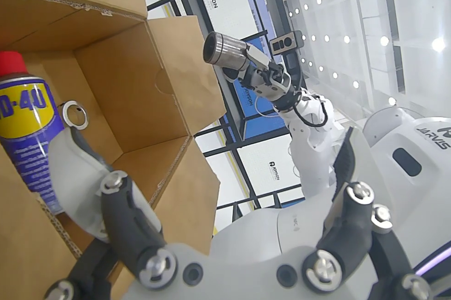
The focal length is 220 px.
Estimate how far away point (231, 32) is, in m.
2.973
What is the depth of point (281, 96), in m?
0.436
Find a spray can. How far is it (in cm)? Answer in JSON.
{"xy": [20, 103], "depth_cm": 21.3}
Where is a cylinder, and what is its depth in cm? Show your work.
Pixel: (223, 50)
Endpoints: (203, 45), (247, 59)
Span in pixels = √((247 - 203)² + (59 - 45)²) = 46 px
Real span ≈ 7.8 cm
Distance = focal length · real span / span in pixels = 220 · 7.8 / 46 = 37.3 cm
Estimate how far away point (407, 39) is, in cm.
462.4
